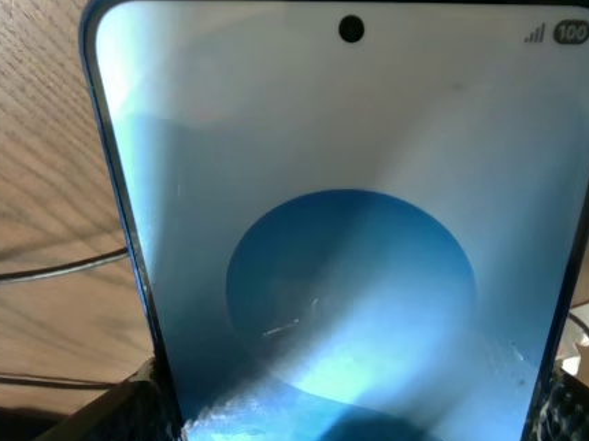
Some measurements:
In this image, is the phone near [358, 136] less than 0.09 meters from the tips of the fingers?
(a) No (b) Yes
b
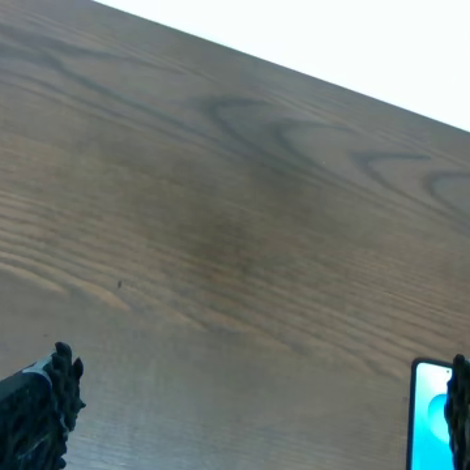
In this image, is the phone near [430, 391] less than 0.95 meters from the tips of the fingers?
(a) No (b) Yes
b
